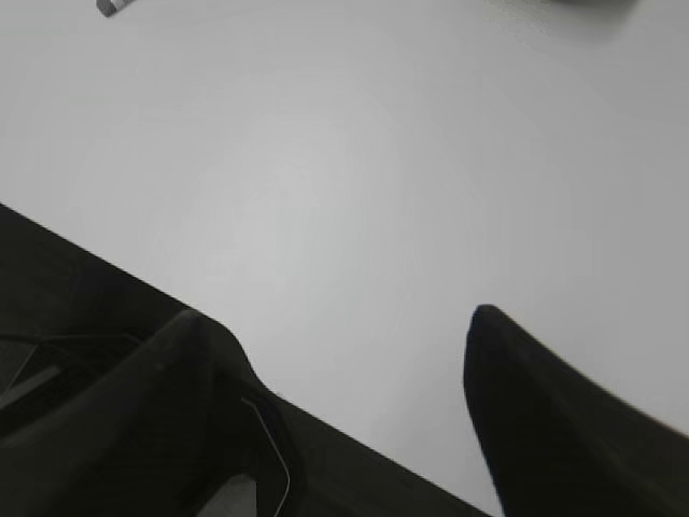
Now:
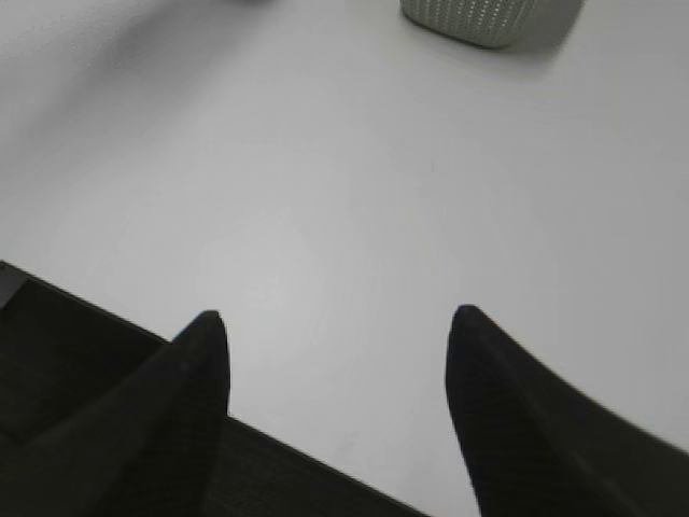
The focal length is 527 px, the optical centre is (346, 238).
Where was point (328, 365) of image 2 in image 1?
[366, 360]
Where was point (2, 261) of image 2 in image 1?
[73, 244]
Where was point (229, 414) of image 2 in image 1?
[280, 398]
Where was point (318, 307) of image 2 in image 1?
[358, 305]
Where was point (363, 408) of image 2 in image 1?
[394, 400]
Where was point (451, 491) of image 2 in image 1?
[463, 474]
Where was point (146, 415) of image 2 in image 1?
on the gripper
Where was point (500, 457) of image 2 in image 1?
on the gripper
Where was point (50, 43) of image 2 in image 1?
out of view
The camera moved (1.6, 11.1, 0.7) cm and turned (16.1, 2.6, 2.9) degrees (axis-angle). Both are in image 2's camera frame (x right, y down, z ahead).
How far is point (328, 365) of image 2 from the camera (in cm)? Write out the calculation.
Same point in image 1: (366, 360)
Lens distortion: small
With the camera's turn undone = (366, 360) rotated by (-16.1, -2.6, -2.9) degrees = (354, 531)
Shift in y = 531 − 365 = 166 px
Pixels from centre = 531 − 238 = 293 px
Depth = (focal length × move down − pixels from centre × move ahead) / shift = (527 × 11.1 − 293 × 0.7) / 166 = (5849.7 − 205.1) / 166 = 5644.6 / 166 = 34.0 cm
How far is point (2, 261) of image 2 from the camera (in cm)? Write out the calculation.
Same point in image 1: (73, 244)
Lens distortion: small
With the camera's turn undone = (73, 244) rotated by (-16.1, -2.6, -2.9) degrees = (32, 415)
Shift in y = 415 − 261 = 154 px
Pixels from centre = 415 − 238 = 177 px
Depth = (focal length × move down − pixels from centre × move ahead) / shift = (527 × 11.1 − 177 × 0.7) / 154 = (5849.7 − 123.9) / 154 = 5725.8 / 154 = 37.2 cm
